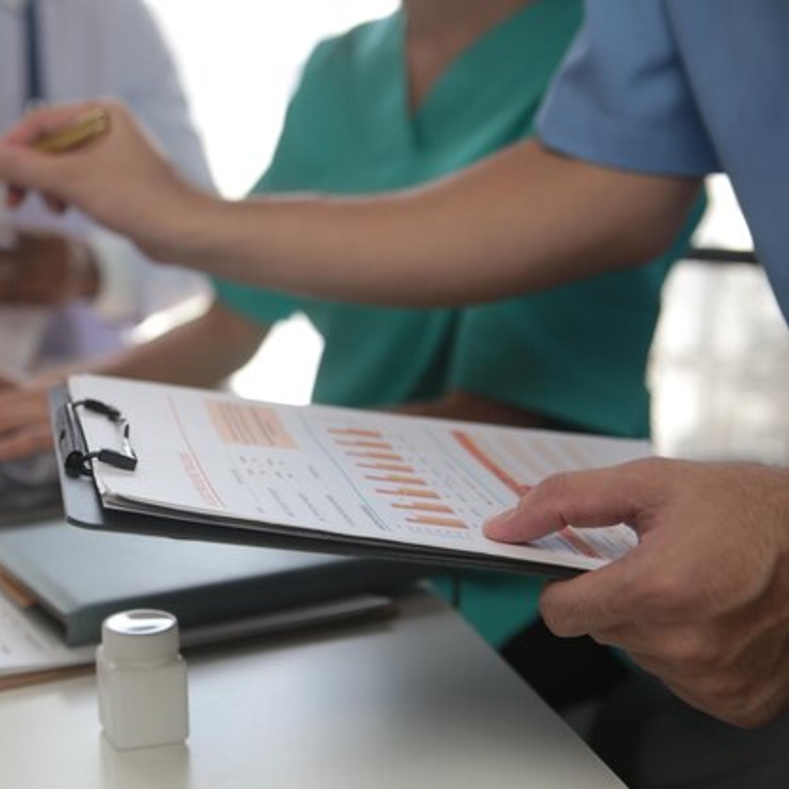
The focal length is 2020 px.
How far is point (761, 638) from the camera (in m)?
0.91
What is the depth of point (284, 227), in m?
1.24
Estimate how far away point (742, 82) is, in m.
1.14
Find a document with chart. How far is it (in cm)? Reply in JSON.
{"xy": [339, 473], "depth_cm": 96.6}
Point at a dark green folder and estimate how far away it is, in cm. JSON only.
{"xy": [173, 576], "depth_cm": 104.0}
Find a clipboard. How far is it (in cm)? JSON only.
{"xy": [224, 532], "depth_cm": 88.2}
